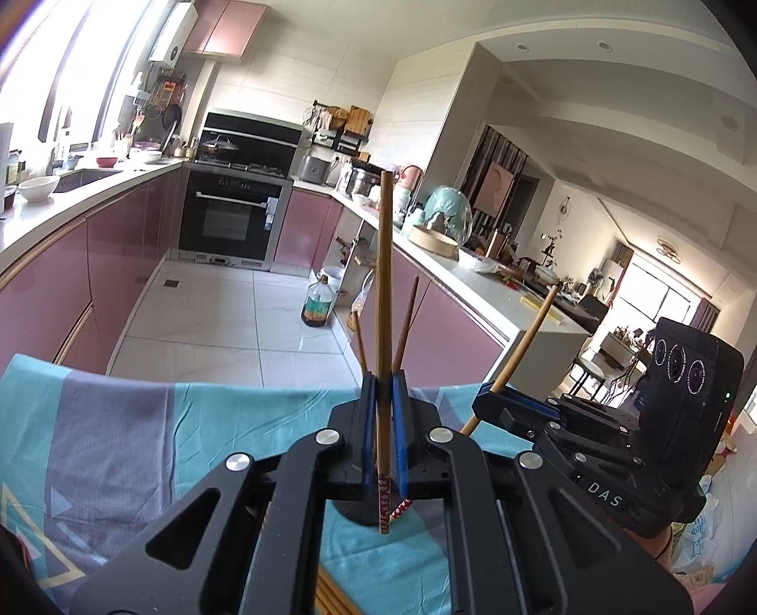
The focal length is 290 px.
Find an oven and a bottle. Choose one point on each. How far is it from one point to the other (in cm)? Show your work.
Oven: pixel (232, 218), depth ≈ 200.1 cm
Bottle: pixel (319, 297), depth ≈ 182.1 cm
Gap across the image ≈ 99.9 cm
Depth gap = 200.1 - 182.1 = 18.0 cm
Total distance = √(gap across the image² + depth gap²) = √(99.9² + 18.0²) = 101.5 cm
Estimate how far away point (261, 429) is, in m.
0.30
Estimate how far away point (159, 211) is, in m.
1.41
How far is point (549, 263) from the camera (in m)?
4.19
